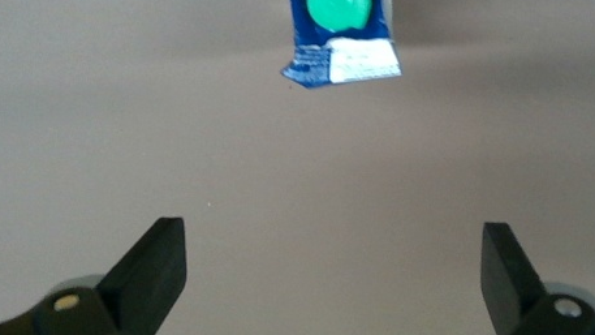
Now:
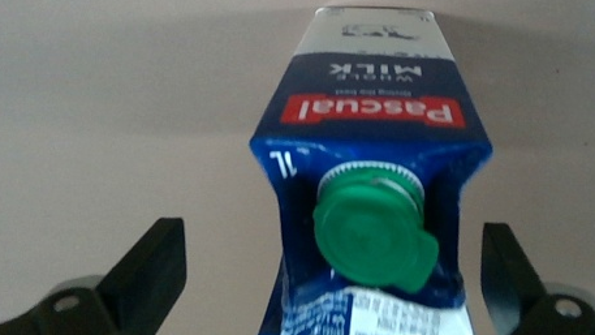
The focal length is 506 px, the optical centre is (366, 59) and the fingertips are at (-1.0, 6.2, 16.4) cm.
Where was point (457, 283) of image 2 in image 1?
[385, 26]
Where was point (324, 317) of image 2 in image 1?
[316, 61]
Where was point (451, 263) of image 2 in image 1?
[380, 15]
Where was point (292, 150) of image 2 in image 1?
out of view
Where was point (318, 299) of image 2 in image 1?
[312, 45]
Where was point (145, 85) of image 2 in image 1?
[193, 18]
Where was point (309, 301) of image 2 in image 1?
[307, 44]
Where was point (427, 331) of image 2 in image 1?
[372, 56]
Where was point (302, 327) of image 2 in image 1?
[305, 62]
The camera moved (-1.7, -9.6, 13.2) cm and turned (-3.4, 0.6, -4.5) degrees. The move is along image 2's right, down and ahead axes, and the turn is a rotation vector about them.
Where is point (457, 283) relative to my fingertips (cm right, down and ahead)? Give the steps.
In image 1: (385, 26)
Lens distortion: small
Without the rotation = (385, 26) rotated by (3.4, -0.6, 4.5) degrees = (384, -3)
Shift in y = -3 - 283 = -286 px
Pixels from centre = -3 - 59 = -62 px
Depth = (focal length * move down - pixels from centre * move ahead) / shift = (506 * (-9.6) - (-62) * 13.2) / (-286) = (-4857.6 - (-818.4)) / (-286) = -4039.2 / (-286) = 14.1 cm
Right of the camera = (x - centre x) * depth / focal length = (457 - 366) * 14.1 / 506 = 2.5 cm
Down from the camera = (y - centre y) * depth / focal length = (283 - 59) * 14.1 / 506 = 6.2 cm
From the fingertips = (right, down, depth) - fingertips = (2.5, 6.2, 14.1) - (-1.0, 6.2, 16.4) = (3.5, 0.0, -2.3) cm
If I closed now, would that point be between the fingertips? maybe
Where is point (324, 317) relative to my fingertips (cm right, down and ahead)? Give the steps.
In image 1: (316, 61)
Lens distortion: small
Without the rotation = (316, 61) rotated by (3.4, -0.6, 4.5) degrees = (312, 27)
Shift in y = 27 - 317 = -290 px
Pixels from centre = 27 - 59 = -32 px
Depth = (focal length * move down - pixels from centre * move ahead) / shift = (506 * (-9.6) - (-32) * 13.2) / (-290) = (-4857.6 - (-422.4)) / (-290) = -4435.2 / (-290) = 15.3 cm
Right of the camera = (x - centre x) * depth / focal length = (324 - 366) * 15.3 / 506 = -1.3 cm
Down from the camera = (y - centre y) * depth / focal length = (317 - 59) * 15.3 / 506 = 7.8 cm
From the fingertips = (right, down, depth) - fingertips = (-1.3, 7.8, 15.3) - (-1.0, 6.2, 16.4) = (-0.3, 1.6, -1.1) cm
If I closed now, would that point be between the fingertips? maybe
